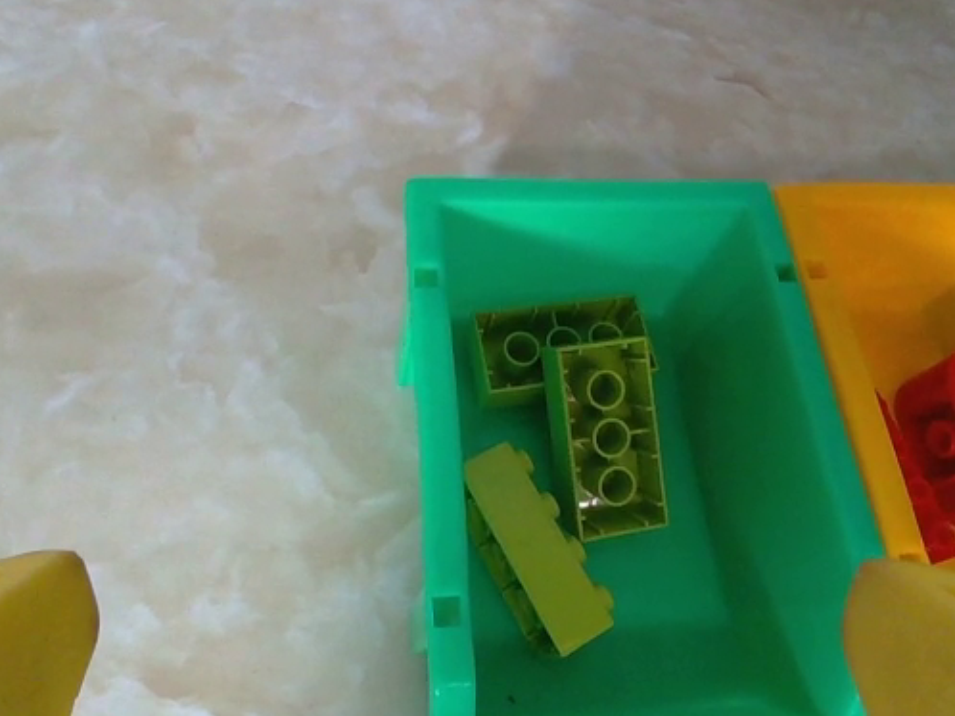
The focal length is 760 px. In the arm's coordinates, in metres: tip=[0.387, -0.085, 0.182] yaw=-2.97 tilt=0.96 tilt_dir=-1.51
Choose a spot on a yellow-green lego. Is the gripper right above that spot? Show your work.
Yellow-green lego: pixel (559, 609)
Spot straight below the gripper: (379, 675)
Offset right in the image: about 0.050 m
Offset up in the image: about 0.017 m
Image right, in the arm's axes = (cos(yaw), sin(yaw)) = (cos(-2.97), sin(-2.97)) = (-0.985, -0.171)
Image up, in the arm's axes = (-sin(yaw), cos(yaw)) = (0.171, -0.985)
Move = offset right * image right + offset up * image up = 0.050 * (-0.985, -0.171) + 0.017 * (0.171, -0.985) = (-0.046, -0.025) m
Goal = tip + move = (0.387, -0.085) + (-0.046, -0.025) = (0.341, -0.110) m
Length of the move = sqrt((-0.046)^2 + (-0.025)^2) = 0.052 m
Lined up (within 0.02 m)? 0.052 >= 0.02, so no
